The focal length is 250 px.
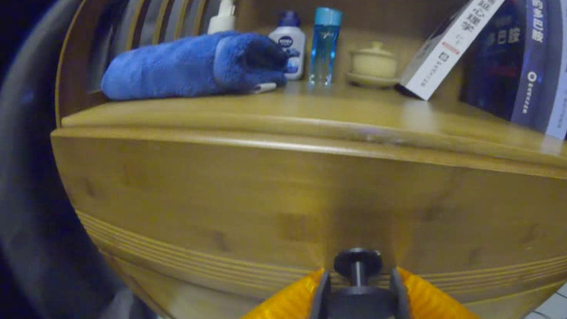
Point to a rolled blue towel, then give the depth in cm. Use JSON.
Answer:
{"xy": [192, 65], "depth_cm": 17.3}

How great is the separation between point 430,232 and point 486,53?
1.163 feet

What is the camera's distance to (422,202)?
10.6 cm

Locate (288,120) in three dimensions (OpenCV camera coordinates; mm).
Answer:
(2, -21, 117)

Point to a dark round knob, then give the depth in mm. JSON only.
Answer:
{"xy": [358, 264], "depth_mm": 121}

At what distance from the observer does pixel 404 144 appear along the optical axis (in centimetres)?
10.6

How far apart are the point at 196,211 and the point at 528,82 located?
0.342 metres

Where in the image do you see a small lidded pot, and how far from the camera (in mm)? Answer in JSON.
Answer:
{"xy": [373, 63], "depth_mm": 325}

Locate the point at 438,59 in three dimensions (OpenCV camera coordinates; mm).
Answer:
(170, -143, 236)

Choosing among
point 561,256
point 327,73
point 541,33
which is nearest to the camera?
point 561,256

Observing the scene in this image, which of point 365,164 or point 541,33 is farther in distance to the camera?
point 541,33

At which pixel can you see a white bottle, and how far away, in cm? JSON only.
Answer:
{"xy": [289, 42], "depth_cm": 35.0}

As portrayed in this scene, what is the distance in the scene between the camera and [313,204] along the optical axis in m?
0.120

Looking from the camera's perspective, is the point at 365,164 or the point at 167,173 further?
the point at 167,173

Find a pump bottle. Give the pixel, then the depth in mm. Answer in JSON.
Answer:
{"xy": [224, 11], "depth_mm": 330}

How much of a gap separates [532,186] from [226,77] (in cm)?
21.6

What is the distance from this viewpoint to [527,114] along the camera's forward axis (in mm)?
179

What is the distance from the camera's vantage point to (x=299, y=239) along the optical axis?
0.426 ft

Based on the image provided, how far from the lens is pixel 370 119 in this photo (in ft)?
0.395

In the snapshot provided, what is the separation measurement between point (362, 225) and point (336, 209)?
1.7 centimetres

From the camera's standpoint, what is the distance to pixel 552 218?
0.086m

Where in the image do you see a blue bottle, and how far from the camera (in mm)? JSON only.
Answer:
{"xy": [325, 45], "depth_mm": 335}

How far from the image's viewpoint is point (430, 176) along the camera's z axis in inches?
3.96
